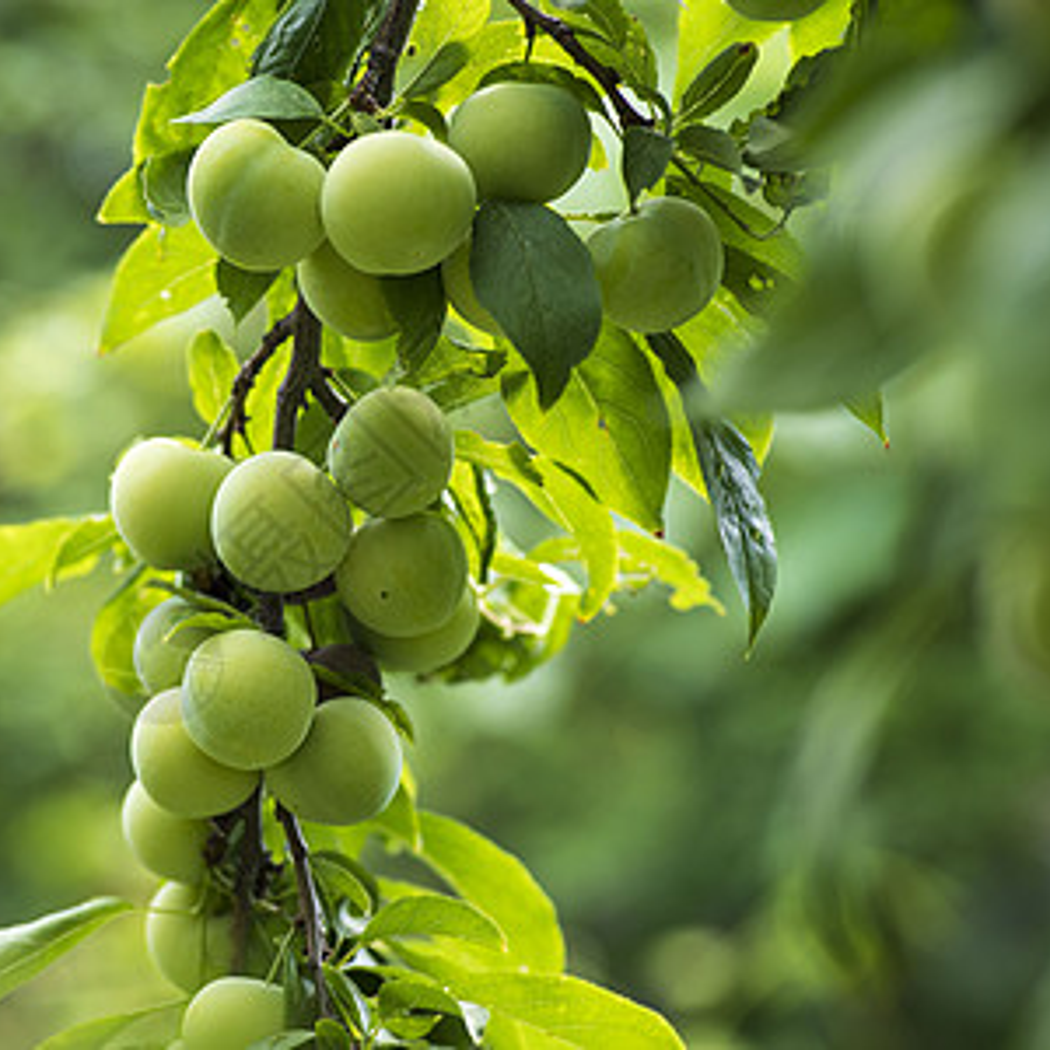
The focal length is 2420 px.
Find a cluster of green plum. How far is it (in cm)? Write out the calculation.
Pixel: (435, 215)
Edge pixels: (190, 194), (715, 236)
Apparent size = sqrt((715 - 190)^2 + (236 - 194)^2) = 527 px
Physical size ≈ 10.3 cm
Distance from the camera = focal length * physical size / apparent size = 2420 * 10.3 / 527 = 47.3 cm
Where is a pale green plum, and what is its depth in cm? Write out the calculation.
Pixel: (257, 197)
Edge pixels: (218, 127), (292, 260)
Apparent size = sqrt((292 - 218)^2 + (260 - 127)^2) = 152 px
Physical size ≈ 3.0 cm
Distance from the camera = focal length * physical size / apparent size = 2420 * 3.0 / 152 = 47.8 cm
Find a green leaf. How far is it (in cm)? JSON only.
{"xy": [5, 964], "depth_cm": 53.0}
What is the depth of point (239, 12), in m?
0.53
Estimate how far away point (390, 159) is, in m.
0.46
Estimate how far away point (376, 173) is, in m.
0.46
